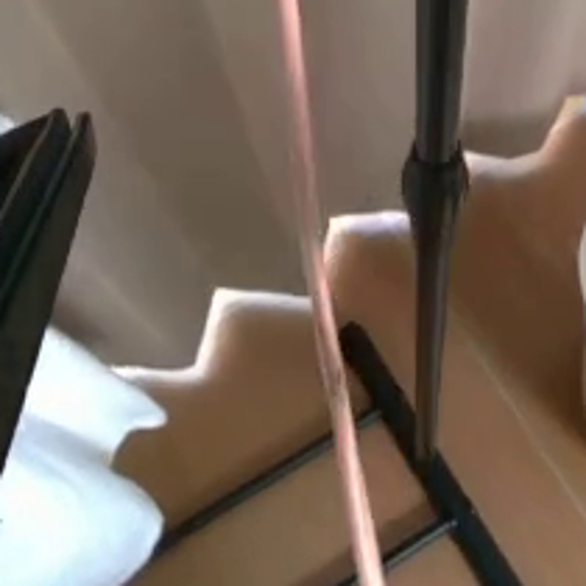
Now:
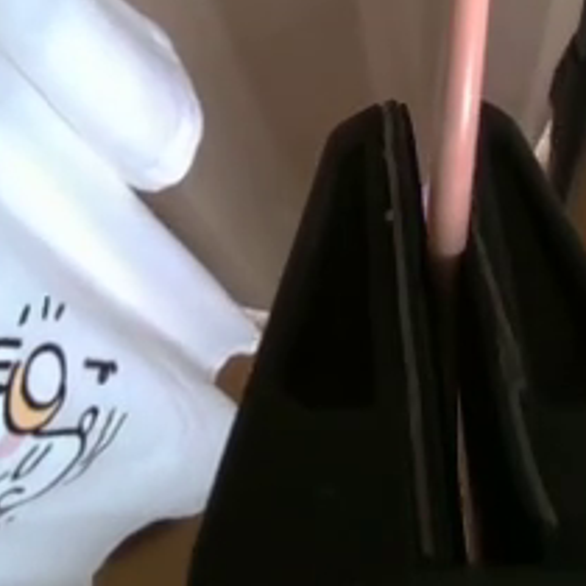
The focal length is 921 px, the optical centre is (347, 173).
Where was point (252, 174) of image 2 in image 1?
[147, 245]
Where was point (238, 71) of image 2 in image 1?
[123, 146]
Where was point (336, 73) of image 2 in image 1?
[225, 142]
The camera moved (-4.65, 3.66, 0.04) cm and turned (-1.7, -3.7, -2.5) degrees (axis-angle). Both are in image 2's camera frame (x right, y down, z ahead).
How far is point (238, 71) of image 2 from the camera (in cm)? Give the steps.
Same point in image 1: (123, 146)
Lens distortion: small
With the camera's turn undone = (123, 146) rotated by (1.7, 3.7, 2.5) degrees = (187, 111)
Shift in x = 187 - 238 = -51 px
Pixels from centre = 187 - 347 = -160 px
Depth = (focal length * move right - pixels from centre * move ahead) / shift = (921 * (-4.65) - (-160) * 0.04) / (-51) = (-4282.65 - (-6.4)) / (-51) = -4276.25 / (-51) = 83.8 cm
